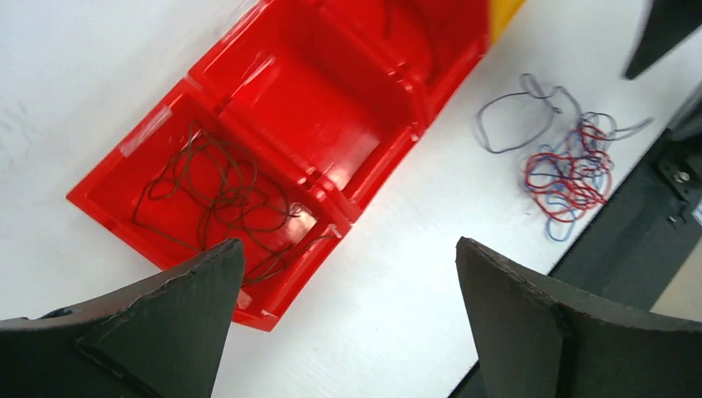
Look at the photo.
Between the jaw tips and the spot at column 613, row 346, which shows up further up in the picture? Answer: the jaw tips
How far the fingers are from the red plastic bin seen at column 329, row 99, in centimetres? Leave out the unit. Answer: 25.2
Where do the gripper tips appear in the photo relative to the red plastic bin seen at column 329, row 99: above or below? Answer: below
